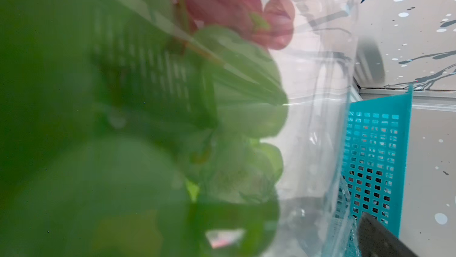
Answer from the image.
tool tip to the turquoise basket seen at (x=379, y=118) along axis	23.0 centimetres
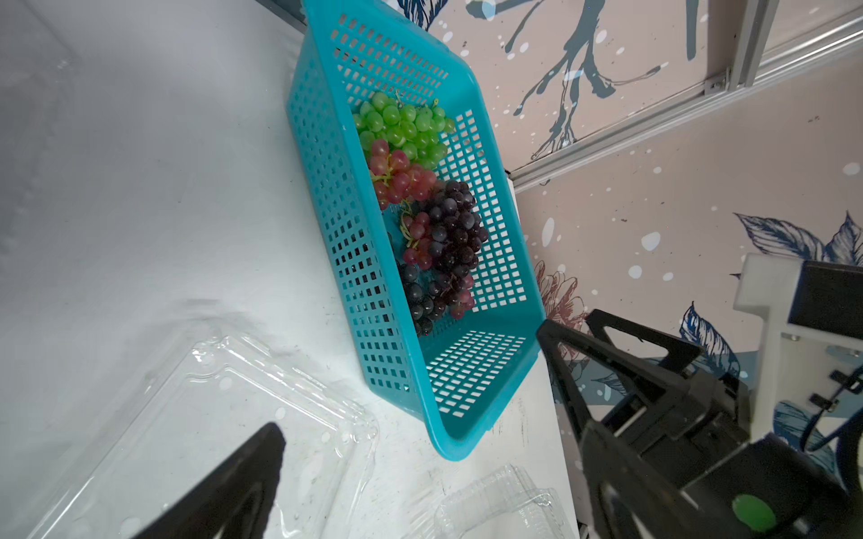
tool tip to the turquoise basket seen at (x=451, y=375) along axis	16.6 centimetres
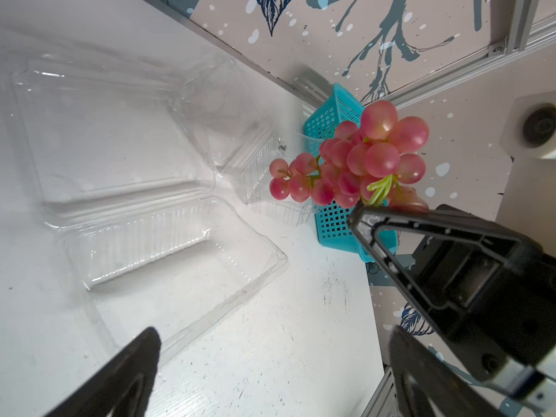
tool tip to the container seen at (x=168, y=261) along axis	15.2 centimetres
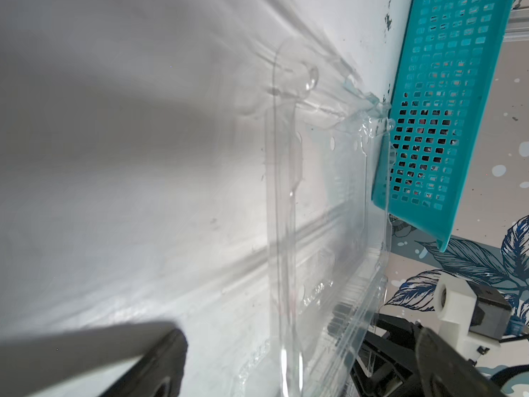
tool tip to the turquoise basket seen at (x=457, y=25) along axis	27.5 centimetres
